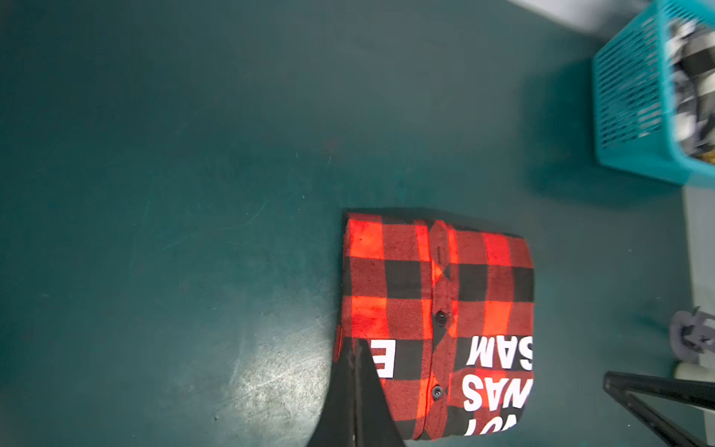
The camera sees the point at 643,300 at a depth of 421 millimeters.
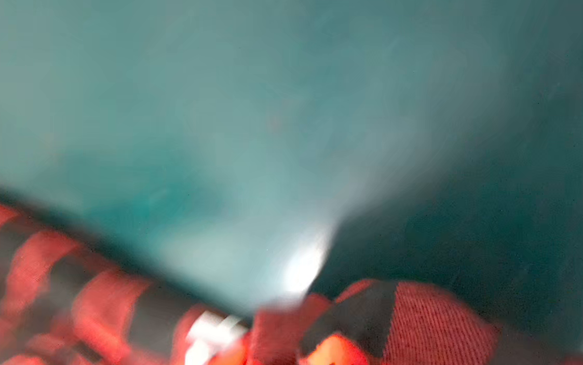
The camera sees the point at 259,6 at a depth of 148 millimeters.
